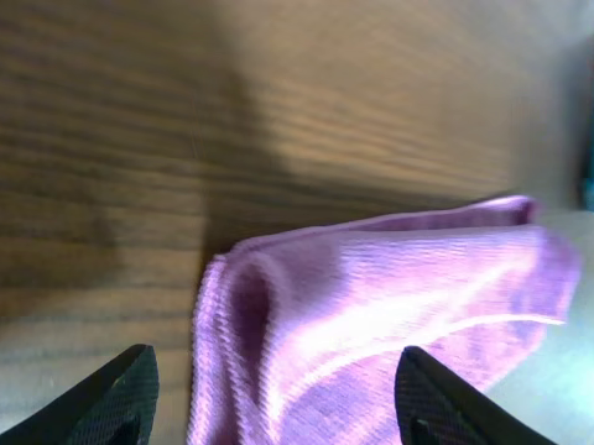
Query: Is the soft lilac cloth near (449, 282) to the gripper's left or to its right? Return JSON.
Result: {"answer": "right"}
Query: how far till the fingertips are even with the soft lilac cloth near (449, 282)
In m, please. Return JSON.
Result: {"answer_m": 0.107}
